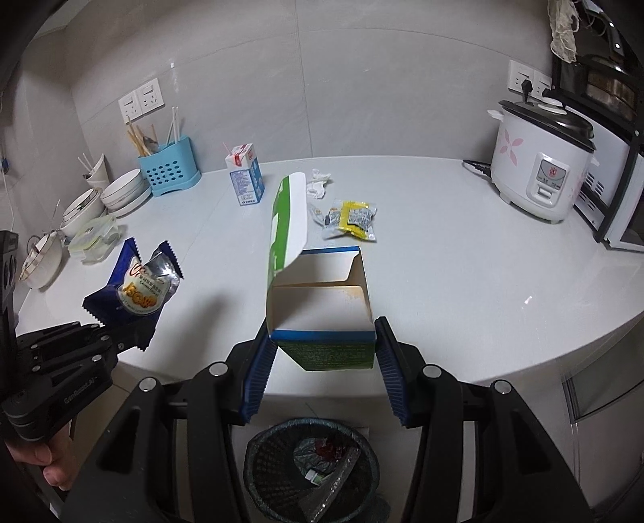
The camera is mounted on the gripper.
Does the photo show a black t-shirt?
nope
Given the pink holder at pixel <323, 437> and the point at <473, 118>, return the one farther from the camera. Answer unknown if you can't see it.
unknown
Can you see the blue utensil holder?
yep
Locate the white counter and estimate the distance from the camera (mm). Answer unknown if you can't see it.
<463, 262>, 324 millimeters
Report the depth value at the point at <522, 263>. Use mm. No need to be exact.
310
